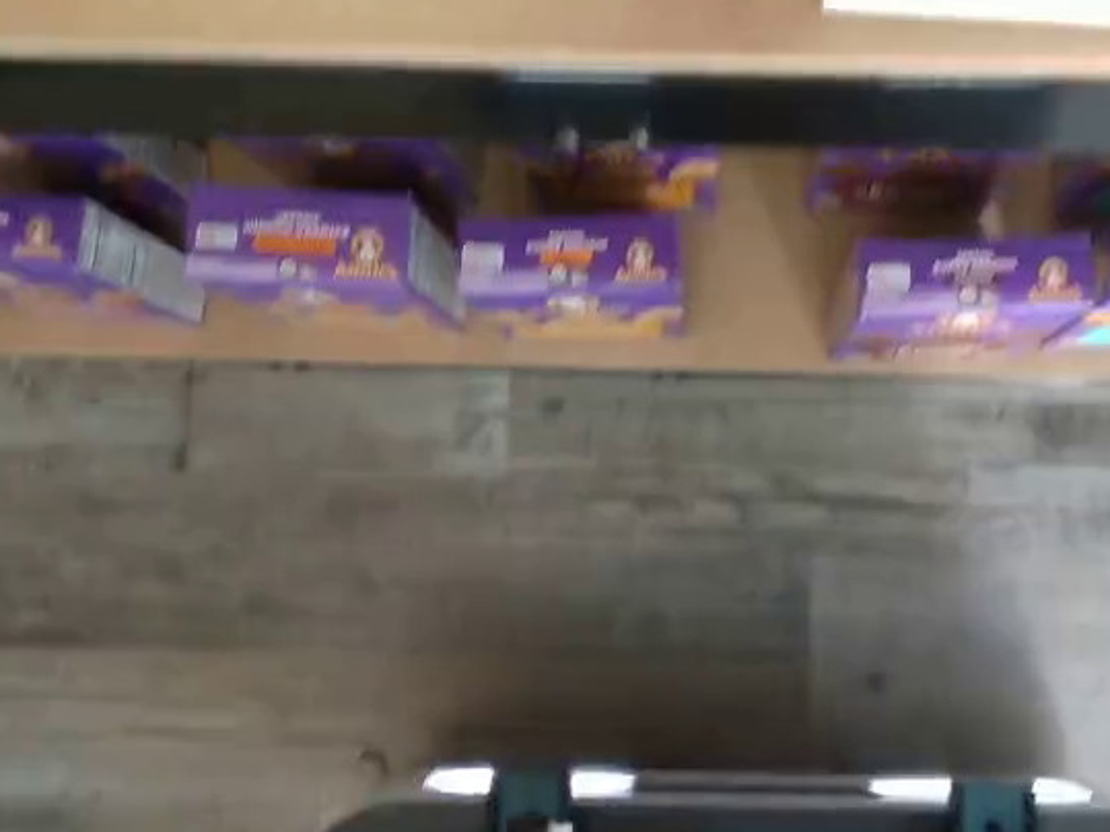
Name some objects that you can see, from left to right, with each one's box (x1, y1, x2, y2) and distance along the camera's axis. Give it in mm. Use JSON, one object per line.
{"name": "purple snack box", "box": [185, 185, 463, 323], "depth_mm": 770}
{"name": "purple snack box", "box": [459, 214, 684, 338], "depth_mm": 760}
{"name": "purple snack box", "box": [523, 142, 721, 212], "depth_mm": 885}
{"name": "purple snack box", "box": [832, 235, 1098, 358], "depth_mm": 745}

